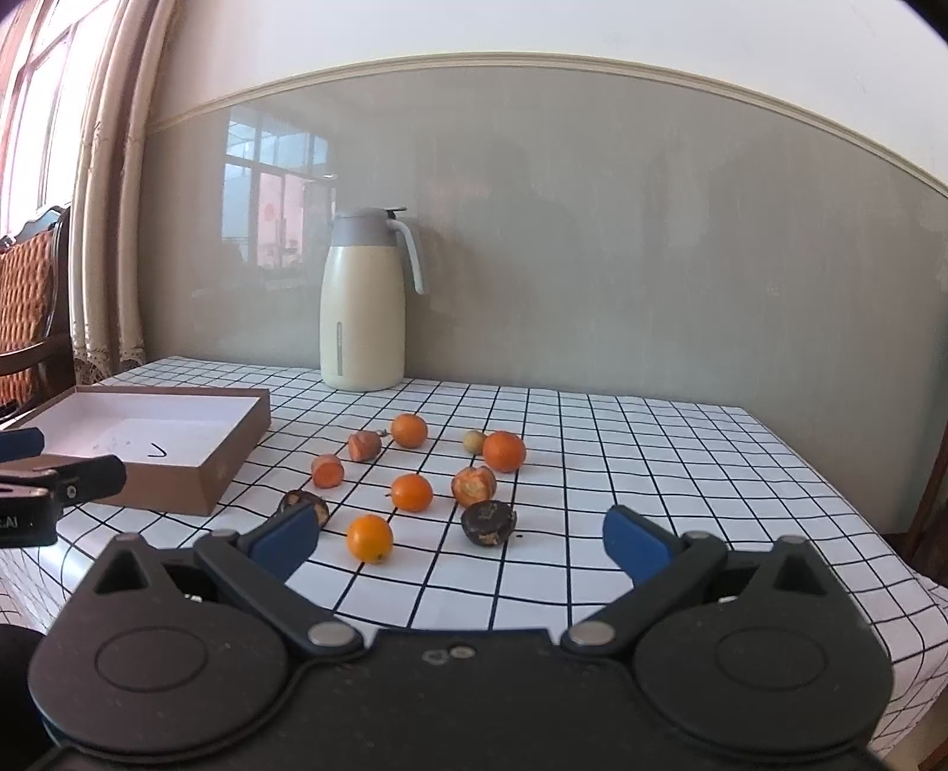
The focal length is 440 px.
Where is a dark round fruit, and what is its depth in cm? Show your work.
Location: (489, 523)
Opposite edges: (461, 523), (515, 523)
Size in pixels = 515 - 461 = 54 px
True size ~ 4.0 cm
Distance = focal length * true size / size in pixels = 440 * 4.0 / 54 = 32.6 cm
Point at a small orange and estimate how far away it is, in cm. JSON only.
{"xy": [370, 539], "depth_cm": 28.5}
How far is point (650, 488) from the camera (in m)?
0.407
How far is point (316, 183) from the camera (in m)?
0.688
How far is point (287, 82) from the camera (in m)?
0.636
